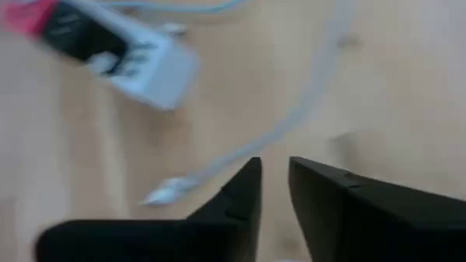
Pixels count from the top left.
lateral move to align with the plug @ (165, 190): Left 7.5 cm.
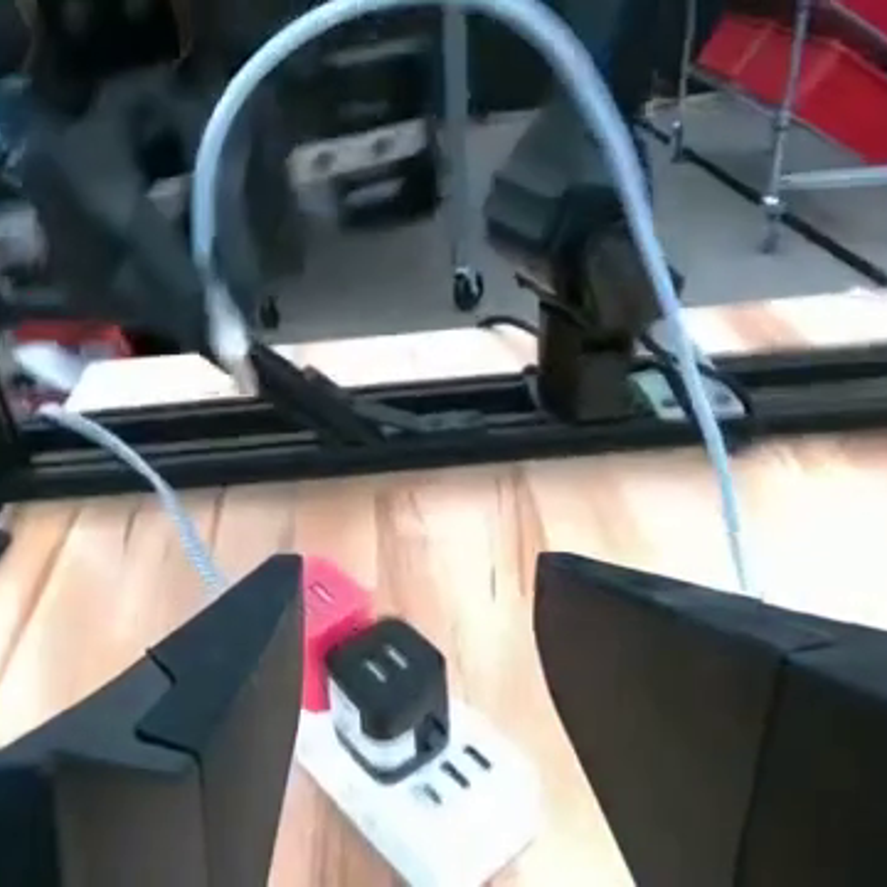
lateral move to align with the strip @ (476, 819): Right 3.3 cm.
